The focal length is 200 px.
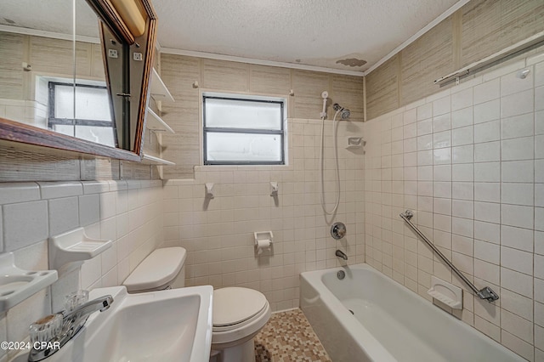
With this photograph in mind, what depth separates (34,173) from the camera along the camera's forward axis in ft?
1.84

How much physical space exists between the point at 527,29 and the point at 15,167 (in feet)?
7.15

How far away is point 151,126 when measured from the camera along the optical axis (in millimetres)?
1444

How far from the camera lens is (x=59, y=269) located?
2.03ft

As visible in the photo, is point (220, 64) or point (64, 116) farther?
point (220, 64)

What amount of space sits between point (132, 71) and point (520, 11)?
2046 mm

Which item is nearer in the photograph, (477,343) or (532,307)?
(532,307)

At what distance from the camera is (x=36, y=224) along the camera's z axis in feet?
1.82

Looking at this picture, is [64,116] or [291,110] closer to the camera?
[64,116]

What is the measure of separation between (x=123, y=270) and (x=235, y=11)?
5.68 feet

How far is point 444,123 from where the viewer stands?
1.39 m

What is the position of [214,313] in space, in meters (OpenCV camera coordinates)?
(-0.35, 0.82, 1.21)

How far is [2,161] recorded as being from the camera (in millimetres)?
479

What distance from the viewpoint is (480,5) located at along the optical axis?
3.90 feet

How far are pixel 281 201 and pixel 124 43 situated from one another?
155 centimetres

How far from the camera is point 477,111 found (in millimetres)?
1199

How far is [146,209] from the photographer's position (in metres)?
1.35

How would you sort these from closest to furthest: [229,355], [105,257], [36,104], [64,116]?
1. [36,104]
2. [64,116]
3. [105,257]
4. [229,355]

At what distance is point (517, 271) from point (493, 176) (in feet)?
1.69

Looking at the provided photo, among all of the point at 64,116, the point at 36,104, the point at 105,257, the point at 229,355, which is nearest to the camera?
the point at 36,104

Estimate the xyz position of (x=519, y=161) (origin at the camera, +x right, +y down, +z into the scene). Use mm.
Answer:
(1294, -104, 1025)

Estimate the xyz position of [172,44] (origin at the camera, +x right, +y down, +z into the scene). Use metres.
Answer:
(-0.85, -1.16, 1.67)

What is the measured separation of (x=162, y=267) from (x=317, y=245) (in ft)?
4.61
